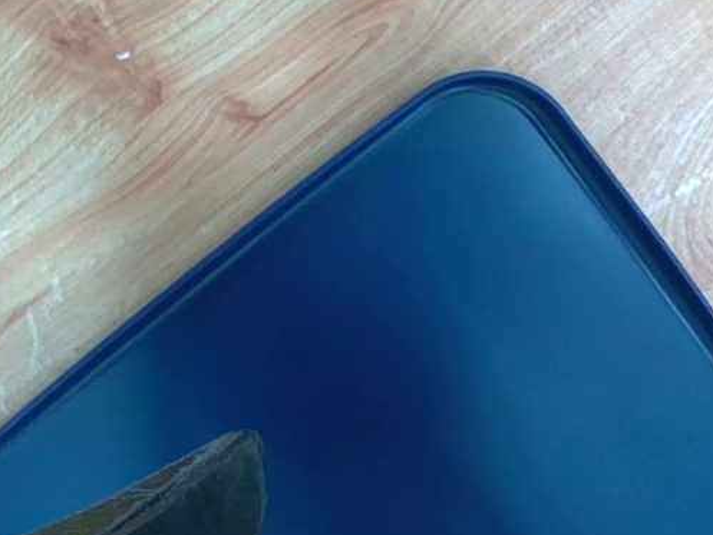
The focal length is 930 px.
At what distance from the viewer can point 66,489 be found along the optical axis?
0.225 meters

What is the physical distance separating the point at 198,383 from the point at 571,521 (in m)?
0.099

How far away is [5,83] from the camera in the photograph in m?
0.215

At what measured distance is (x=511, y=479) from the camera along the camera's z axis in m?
0.229

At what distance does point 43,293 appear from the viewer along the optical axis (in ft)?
0.722

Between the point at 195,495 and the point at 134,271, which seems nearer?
the point at 195,495

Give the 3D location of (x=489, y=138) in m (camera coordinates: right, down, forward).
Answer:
(0.032, -0.030, 0.218)

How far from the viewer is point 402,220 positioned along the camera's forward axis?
0.220 meters

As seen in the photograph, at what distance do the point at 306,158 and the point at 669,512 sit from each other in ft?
0.422

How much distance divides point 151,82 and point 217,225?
0.033m

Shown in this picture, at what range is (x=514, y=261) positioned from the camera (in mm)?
222

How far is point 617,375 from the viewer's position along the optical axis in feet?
0.743

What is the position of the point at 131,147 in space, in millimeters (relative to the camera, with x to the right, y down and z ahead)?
(-47, -26, 217)

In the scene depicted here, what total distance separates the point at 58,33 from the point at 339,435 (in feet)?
0.349

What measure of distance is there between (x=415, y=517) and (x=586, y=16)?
12.8 centimetres

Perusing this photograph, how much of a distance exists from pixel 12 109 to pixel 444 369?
4.29 inches

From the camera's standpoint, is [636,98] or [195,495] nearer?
[195,495]

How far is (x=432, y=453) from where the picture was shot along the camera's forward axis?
8.97 inches

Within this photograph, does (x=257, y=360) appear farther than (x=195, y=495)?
Yes

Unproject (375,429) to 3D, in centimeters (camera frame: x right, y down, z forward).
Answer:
(0.5, 3.9, 22.7)

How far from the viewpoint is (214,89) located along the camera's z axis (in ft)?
0.709
